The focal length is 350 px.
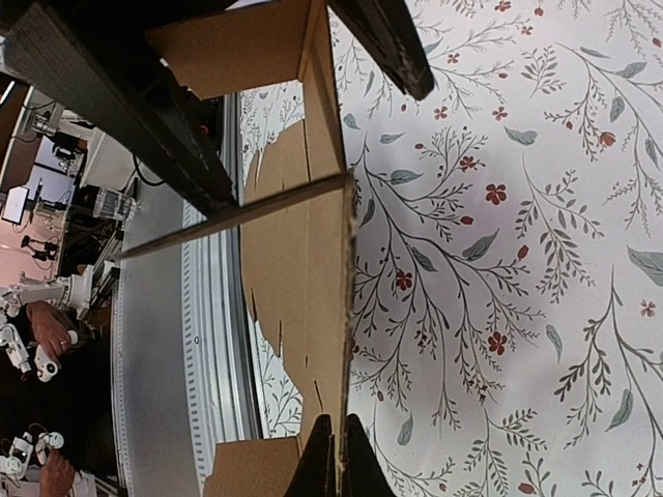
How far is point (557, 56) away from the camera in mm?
215

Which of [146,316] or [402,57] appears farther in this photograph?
[146,316]

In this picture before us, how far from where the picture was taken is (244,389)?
36.6 cm

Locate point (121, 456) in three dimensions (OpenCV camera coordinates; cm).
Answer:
(-47.1, 46.7, 59.5)

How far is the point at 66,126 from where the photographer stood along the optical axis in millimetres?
1079

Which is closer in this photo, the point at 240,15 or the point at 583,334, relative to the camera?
the point at 240,15

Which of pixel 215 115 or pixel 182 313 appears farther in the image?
pixel 215 115

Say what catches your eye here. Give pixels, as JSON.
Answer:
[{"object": "upright wall", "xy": [329, 311]}]

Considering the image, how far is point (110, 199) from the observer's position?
765mm

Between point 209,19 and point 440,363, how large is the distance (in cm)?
24.0

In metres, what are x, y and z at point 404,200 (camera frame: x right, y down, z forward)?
(0.059, -0.038, 0.286)

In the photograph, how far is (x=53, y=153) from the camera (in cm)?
286.2

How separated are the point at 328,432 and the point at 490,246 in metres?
0.191

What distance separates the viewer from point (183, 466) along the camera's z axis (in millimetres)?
415

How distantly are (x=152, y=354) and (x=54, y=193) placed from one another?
11.591 feet

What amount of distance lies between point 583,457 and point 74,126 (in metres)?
1.627

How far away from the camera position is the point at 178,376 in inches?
18.37

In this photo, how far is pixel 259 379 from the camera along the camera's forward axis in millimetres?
354
